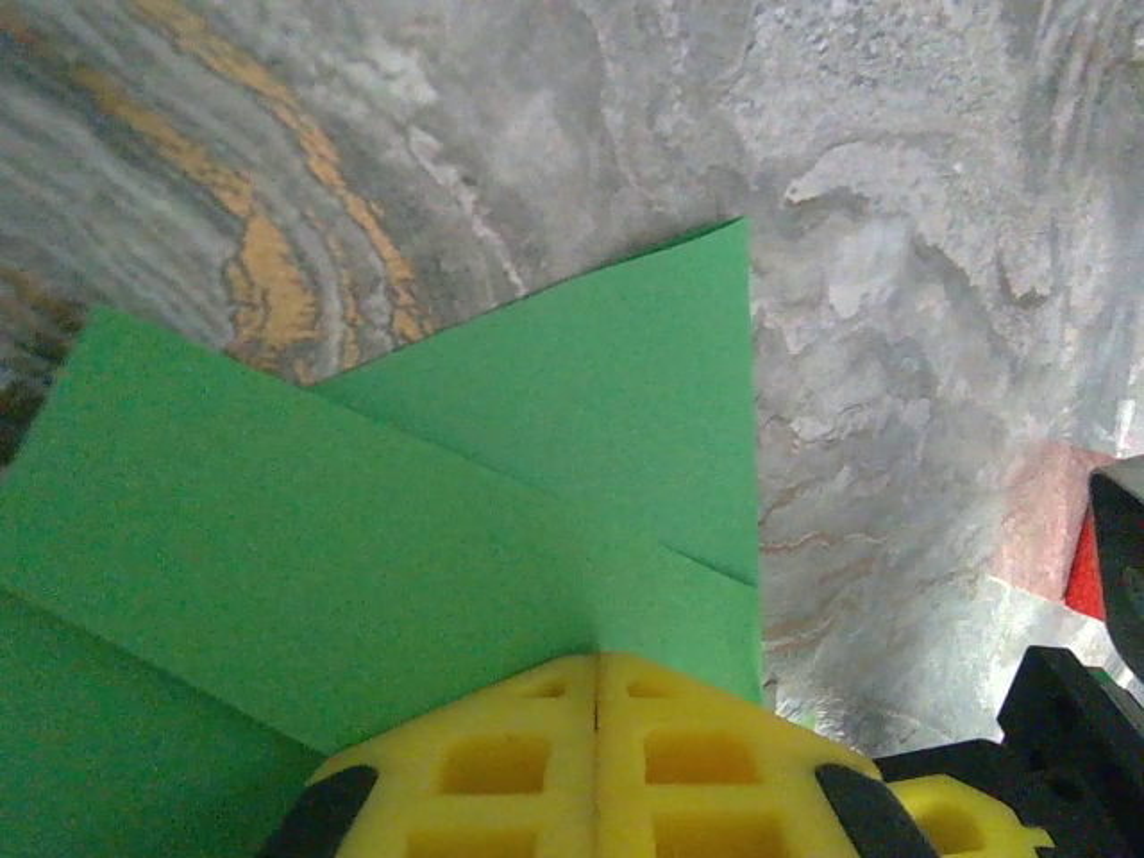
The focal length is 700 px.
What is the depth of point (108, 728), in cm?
5.2
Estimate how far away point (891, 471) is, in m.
0.14
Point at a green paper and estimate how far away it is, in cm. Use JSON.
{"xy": [311, 563], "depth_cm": 5.9}
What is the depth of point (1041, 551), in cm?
24.3
